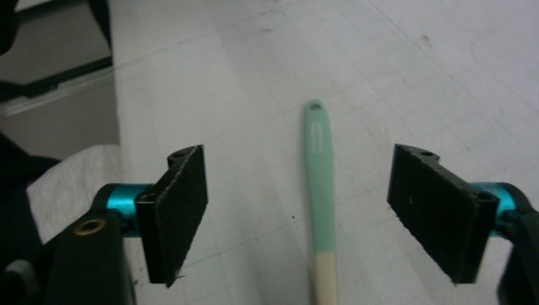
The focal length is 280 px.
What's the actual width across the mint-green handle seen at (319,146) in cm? 1.6 cm
